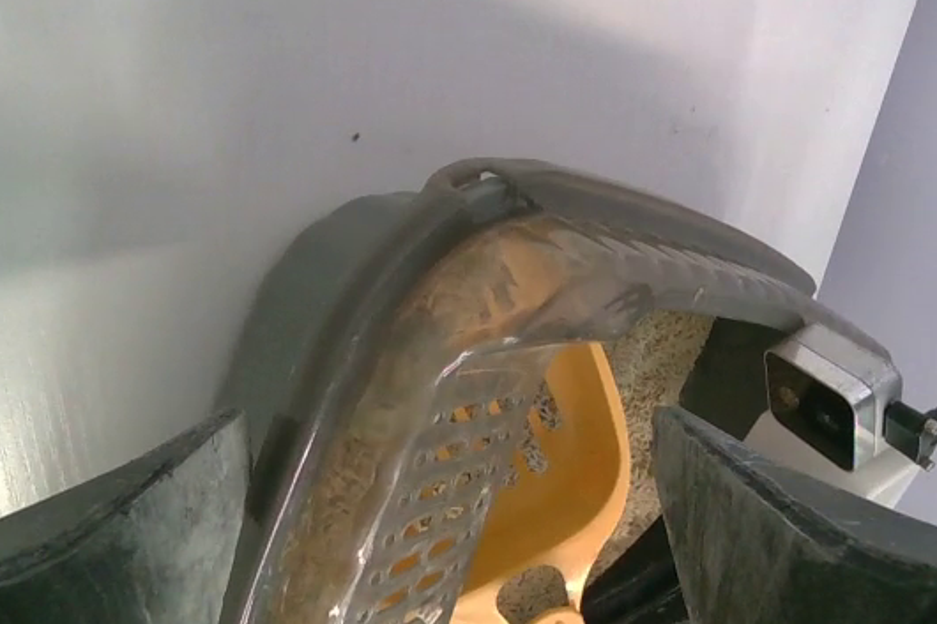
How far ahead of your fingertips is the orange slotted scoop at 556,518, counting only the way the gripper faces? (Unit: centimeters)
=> 1.6 centimeters
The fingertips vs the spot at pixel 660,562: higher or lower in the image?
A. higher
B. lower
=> A. higher
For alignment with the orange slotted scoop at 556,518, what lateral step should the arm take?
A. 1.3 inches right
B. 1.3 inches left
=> A. 1.3 inches right
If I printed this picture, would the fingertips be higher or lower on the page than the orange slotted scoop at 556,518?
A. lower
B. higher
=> B. higher
